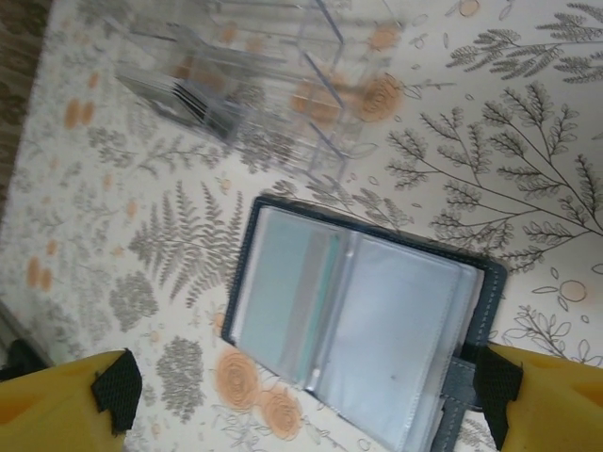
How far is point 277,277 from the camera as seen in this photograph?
0.752ft

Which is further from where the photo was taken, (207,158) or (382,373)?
(207,158)

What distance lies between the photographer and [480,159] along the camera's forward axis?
0.179 meters

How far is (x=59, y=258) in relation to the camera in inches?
16.49

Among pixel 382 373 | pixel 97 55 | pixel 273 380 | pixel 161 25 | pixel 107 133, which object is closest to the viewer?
pixel 382 373

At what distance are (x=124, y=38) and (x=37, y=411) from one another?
42.9 centimetres

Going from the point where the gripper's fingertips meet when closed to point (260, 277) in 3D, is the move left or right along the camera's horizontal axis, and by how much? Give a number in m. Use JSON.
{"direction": "left", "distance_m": 0.029}

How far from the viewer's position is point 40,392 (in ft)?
0.226

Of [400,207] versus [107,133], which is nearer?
[400,207]

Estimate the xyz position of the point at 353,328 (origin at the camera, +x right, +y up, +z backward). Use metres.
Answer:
(0.026, -0.055, -0.197)

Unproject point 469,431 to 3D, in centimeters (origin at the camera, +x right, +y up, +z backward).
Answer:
(7.7, -9.6, -16.9)

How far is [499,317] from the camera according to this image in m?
0.167

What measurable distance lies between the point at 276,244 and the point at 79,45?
1.359 feet

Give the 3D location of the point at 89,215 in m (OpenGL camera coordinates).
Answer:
(-0.229, 0.011, -0.390)

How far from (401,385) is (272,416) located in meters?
0.096

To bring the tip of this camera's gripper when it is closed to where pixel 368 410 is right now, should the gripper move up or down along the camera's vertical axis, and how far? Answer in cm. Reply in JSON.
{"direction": "down", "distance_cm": 5.8}

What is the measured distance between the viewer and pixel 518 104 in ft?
0.565

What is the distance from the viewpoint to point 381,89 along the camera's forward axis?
0.701 ft

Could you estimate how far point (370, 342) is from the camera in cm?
19.0

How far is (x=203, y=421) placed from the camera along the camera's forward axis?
0.868 feet

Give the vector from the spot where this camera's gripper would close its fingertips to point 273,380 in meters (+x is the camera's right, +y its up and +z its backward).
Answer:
(-0.021, -0.063, -0.141)

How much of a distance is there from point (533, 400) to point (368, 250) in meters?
0.127

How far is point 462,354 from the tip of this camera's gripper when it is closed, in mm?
103

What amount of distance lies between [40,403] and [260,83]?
24.5 cm

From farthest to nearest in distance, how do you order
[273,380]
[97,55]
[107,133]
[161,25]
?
[97,55] > [107,133] > [161,25] > [273,380]

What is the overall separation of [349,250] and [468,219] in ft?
0.207

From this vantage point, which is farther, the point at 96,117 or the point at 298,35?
the point at 96,117
